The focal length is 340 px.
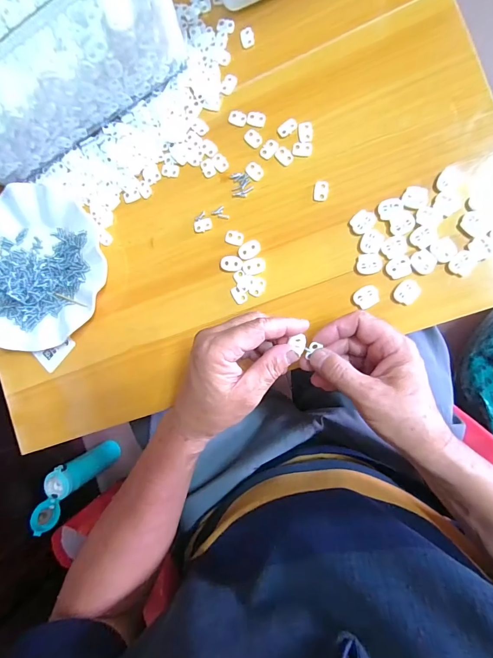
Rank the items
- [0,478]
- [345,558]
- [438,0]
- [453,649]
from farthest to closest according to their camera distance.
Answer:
1. [0,478]
2. [438,0]
3. [345,558]
4. [453,649]

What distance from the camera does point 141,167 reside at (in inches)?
14.93

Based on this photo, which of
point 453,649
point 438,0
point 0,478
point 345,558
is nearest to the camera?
point 453,649

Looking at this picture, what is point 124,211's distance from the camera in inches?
15.28

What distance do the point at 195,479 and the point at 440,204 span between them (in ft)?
1.356

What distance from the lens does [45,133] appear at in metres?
0.352

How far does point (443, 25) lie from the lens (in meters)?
0.314

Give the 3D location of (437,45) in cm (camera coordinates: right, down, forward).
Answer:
(17.5, -25.9, 31.5)

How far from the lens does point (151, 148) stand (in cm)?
37.6

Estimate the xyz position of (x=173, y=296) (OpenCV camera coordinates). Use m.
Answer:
(-0.080, -0.036, 0.378)

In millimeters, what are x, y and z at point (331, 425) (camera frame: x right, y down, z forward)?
(101, 114, 409)

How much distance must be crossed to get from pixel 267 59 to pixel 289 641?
0.502m

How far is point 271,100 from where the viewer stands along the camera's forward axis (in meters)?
0.352

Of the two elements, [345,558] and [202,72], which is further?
[202,72]

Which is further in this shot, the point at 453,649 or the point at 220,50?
the point at 220,50

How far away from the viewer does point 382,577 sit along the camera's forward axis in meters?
0.243

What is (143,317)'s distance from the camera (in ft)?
1.270

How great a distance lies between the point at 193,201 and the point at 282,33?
19.5cm

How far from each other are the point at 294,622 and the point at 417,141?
407 millimetres

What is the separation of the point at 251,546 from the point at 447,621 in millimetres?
158

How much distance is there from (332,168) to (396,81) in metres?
0.095

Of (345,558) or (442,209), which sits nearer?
(345,558)

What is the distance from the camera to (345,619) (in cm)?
22.2
